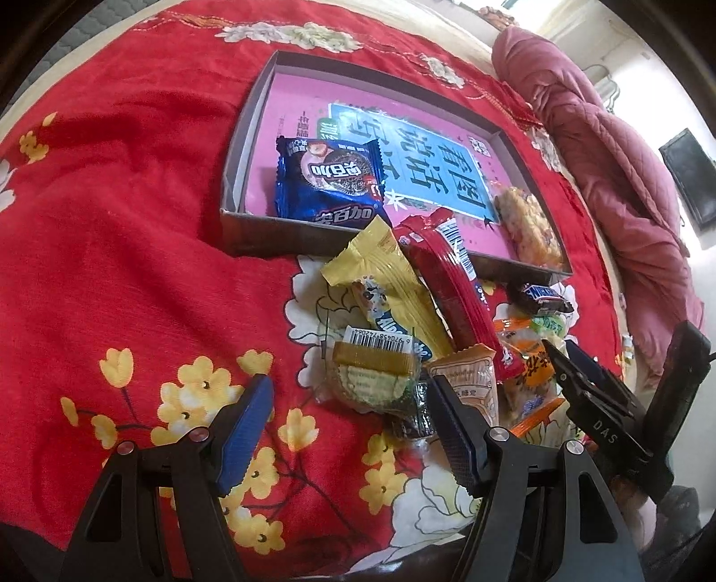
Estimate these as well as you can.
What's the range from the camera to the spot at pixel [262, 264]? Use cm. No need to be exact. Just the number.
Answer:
13
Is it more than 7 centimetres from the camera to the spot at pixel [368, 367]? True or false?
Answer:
true
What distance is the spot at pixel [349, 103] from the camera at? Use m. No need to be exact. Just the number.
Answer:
0.21
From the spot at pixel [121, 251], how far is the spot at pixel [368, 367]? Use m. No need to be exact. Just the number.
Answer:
0.13
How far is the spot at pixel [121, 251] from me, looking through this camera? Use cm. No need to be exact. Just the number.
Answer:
10
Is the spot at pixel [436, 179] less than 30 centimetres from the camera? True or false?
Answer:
true
